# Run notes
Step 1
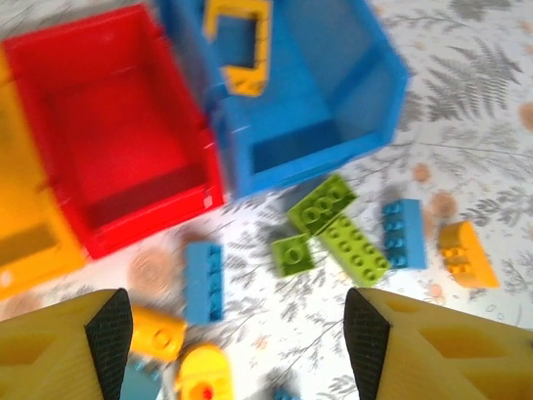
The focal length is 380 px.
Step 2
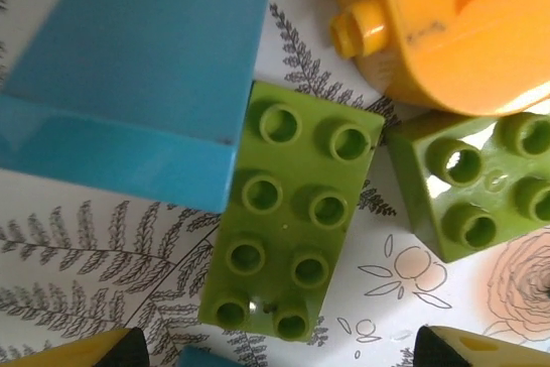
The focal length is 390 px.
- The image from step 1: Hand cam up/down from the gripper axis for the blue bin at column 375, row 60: up
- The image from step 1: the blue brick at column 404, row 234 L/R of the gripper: right
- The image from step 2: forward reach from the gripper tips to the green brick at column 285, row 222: 0.6 in
